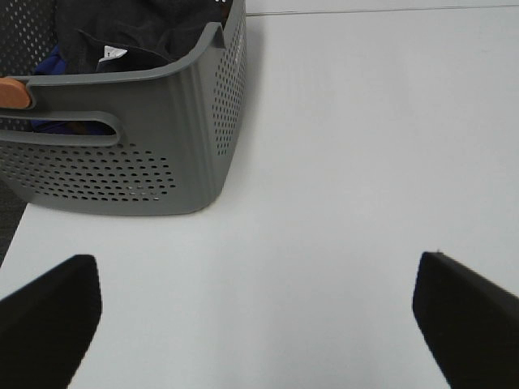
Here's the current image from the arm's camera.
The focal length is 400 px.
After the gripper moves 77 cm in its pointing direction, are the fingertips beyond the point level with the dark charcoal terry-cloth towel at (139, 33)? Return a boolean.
True
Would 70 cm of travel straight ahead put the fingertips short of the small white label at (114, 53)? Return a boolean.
False
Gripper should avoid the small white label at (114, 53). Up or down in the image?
Down
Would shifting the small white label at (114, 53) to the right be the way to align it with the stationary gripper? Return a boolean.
True
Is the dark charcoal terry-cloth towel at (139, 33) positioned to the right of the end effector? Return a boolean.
False
